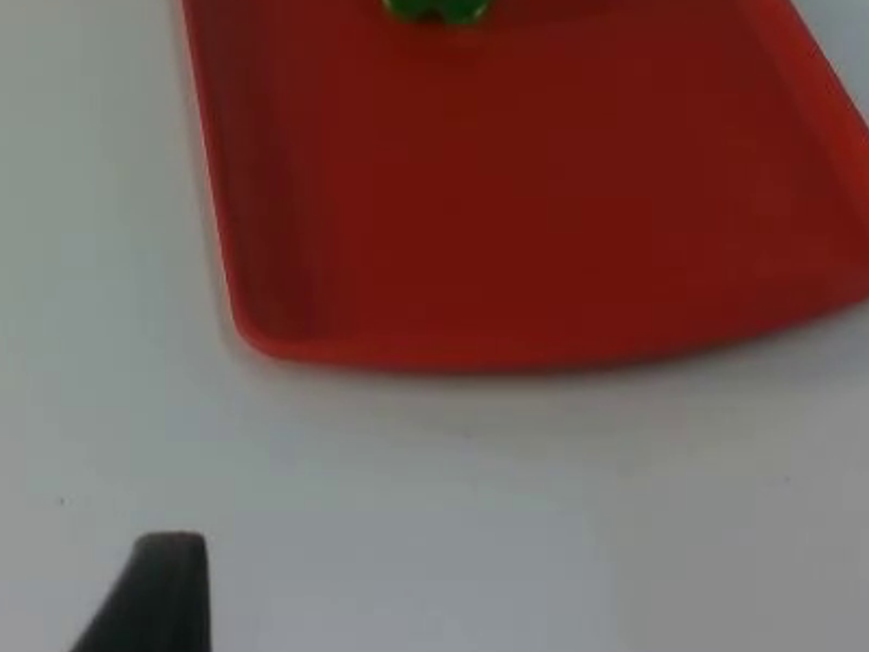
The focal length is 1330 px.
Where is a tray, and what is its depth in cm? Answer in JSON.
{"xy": [559, 214], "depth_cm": 51.3}
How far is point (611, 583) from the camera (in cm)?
41.9
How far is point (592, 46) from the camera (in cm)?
57.3
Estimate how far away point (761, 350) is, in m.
0.47
